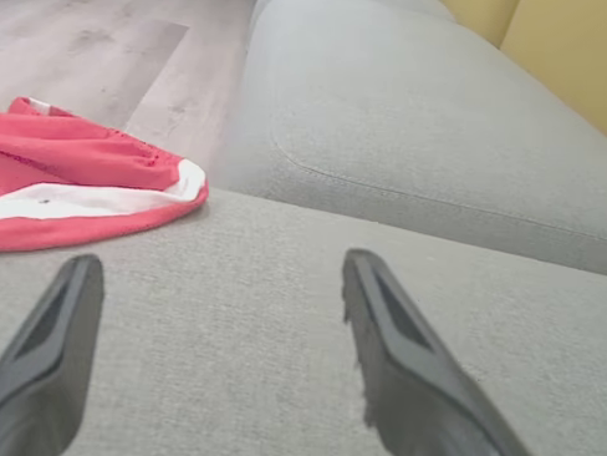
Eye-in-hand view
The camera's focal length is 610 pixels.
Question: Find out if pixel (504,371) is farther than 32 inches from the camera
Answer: no

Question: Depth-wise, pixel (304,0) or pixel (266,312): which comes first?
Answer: pixel (266,312)

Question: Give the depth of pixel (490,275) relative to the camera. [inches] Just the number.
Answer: 17.5

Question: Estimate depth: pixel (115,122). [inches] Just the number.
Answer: 54.7

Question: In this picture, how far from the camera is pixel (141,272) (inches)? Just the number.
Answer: 13.4

